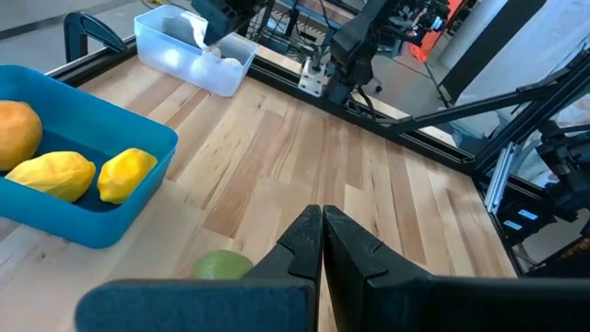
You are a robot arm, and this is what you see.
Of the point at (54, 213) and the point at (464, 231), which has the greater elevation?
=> the point at (54, 213)
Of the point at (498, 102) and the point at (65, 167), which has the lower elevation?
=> the point at (65, 167)
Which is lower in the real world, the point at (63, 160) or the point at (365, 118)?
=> the point at (365, 118)
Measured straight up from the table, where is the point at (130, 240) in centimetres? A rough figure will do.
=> 0 centimeters
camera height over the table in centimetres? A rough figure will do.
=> 29 centimeters
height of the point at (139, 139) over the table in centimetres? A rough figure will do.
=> 4 centimeters
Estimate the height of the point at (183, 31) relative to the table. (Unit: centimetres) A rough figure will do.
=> 3 centimeters
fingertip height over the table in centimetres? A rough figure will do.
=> 21 centimeters
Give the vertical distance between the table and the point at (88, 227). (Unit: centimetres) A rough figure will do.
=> 4 centimeters
